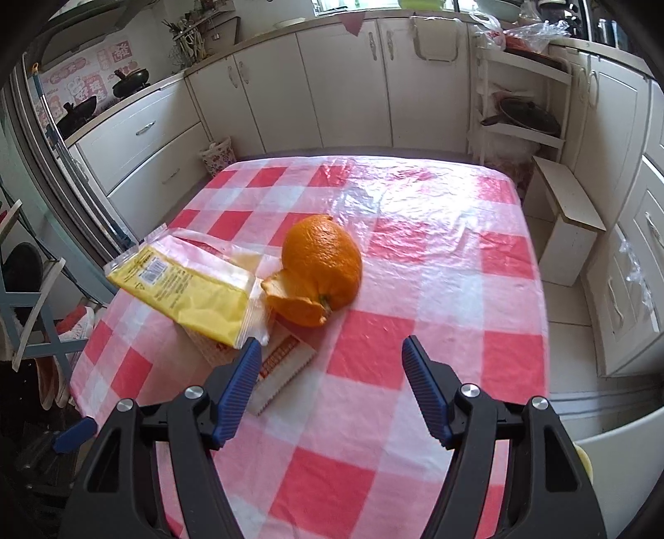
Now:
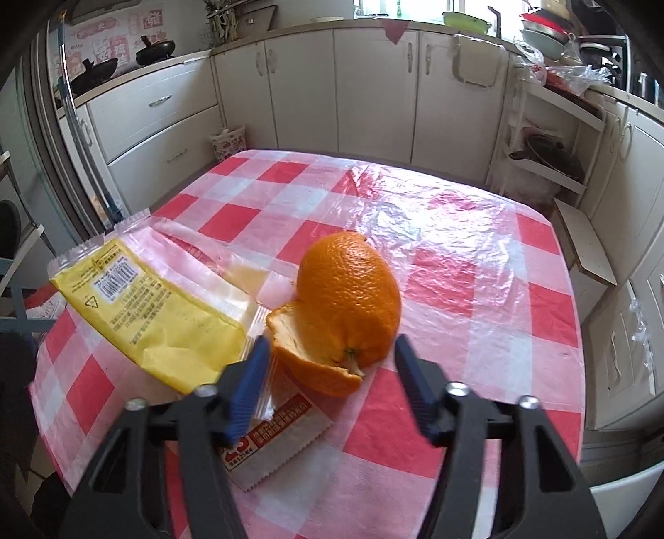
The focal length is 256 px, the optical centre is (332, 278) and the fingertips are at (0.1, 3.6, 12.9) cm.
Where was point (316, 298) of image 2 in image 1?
[294, 264]
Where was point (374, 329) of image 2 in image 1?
[336, 278]
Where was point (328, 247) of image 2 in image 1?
[299, 228]
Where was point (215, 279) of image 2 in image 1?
[223, 263]
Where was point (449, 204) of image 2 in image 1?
[406, 178]
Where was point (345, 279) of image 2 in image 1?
[311, 247]
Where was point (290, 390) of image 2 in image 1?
[284, 333]
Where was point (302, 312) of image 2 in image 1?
[287, 277]
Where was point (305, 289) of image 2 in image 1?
[287, 260]
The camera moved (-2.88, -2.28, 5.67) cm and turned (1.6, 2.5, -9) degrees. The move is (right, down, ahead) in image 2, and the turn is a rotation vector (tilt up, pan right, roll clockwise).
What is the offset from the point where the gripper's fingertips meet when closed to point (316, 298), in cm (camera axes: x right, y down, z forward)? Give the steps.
In image 1: (294, 264)
Lens distortion: small
Without the rotation = (294, 264) rotated by (-1.6, -2.5, 9) degrees = (285, 264)
Disparity in y = 264 - 298 = -34 px
Pixels from centre = 264 - 278 = -14 px
Depth = (focal length * move down - pixels from centre * move ahead) / disparity = (256 * (-2.28) - (-14) * 5.67) / (-34) = (-583.68 - (-79.38)) / (-34) = -504.3 / (-34) = 14.8 cm
Right of the camera = (x - centre x) * depth / focal length = (316 - 332) * 14.8 / 256 = -0.9 cm
Down from the camera = (y - centre y) * depth / focal length = (298 - 278) * 14.8 / 256 = 1.2 cm
Offset = (right, down, depth) - fingertips = (-0.9, 1.2, 14.8) - (0.1, 3.6, 12.9) = (-1.0, -2.4, 1.9) cm
Would the fingertips close on that exact spot? no
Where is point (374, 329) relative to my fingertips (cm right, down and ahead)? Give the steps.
In image 1: (336, 278)
Lens distortion: small
Without the rotation = (336, 278) rotated by (-1.6, -2.5, 9) degrees = (324, 285)
Disparity in x = 324 - 374 = -50 px
Pixels from centre = 324 - 332 = -8 px
Depth = (focal length * move right - pixels from centre * move ahead) / disparity = (256 * (-2.88) - (-8) * 5.67) / (-50) = (-737.28 - (-45.36)) / (-50) = -691.92 / (-50) = 13.8 cm
Right of the camera ~ 2.3 cm
Down from the camera ~ 2.9 cm
Offset = (right, down, depth) - fingertips = (2.3, 2.9, 13.8) - (0.1, 3.6, 12.9) = (2.2, -0.7, 0.9) cm
Would the fingertips close on that exact spot? maybe
